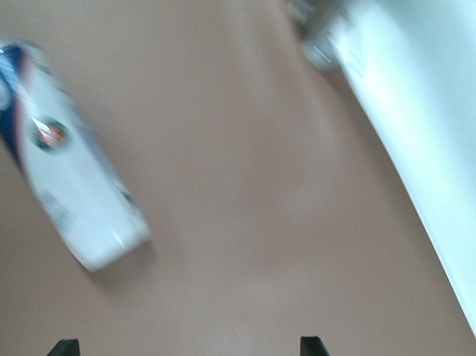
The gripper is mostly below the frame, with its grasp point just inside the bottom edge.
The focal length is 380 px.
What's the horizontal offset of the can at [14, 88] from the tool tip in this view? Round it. Left: 16 centimeters
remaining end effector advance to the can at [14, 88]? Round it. About 17 centimeters
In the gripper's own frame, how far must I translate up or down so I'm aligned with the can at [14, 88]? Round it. Up: 14 centimeters
